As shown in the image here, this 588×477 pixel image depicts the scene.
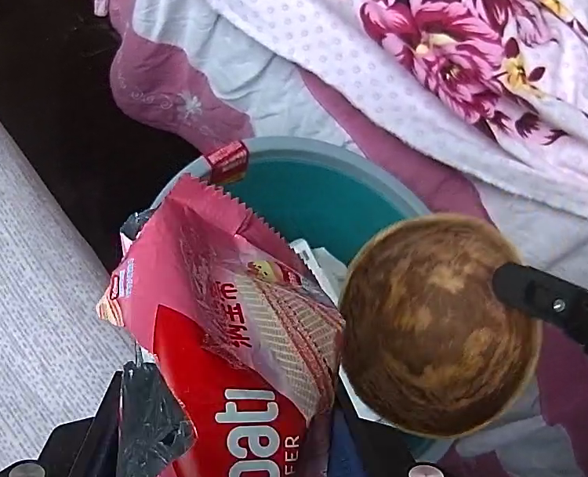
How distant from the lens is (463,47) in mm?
305

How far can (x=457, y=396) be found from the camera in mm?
205

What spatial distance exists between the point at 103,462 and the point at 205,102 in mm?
529

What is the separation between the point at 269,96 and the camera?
0.48 m

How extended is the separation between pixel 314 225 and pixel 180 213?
0.28m

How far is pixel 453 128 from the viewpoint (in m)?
0.33

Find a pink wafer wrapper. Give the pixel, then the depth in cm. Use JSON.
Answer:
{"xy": [227, 383], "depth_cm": 9.1}

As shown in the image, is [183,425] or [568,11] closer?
[183,425]

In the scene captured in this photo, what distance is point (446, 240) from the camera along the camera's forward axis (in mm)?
217

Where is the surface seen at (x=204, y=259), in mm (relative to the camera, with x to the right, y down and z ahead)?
(-21, 5, 110)

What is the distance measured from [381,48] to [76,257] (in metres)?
0.27

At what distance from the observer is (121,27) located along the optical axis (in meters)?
0.57

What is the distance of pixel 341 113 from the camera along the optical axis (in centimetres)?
40.9

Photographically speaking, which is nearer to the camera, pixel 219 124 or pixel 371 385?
pixel 371 385

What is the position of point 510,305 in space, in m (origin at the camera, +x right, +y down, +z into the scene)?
(0.100, 0.028, 0.203)

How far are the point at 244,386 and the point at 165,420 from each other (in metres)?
0.02

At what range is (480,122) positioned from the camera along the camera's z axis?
0.31 metres

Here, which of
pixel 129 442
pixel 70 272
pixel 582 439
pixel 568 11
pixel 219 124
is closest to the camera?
pixel 129 442
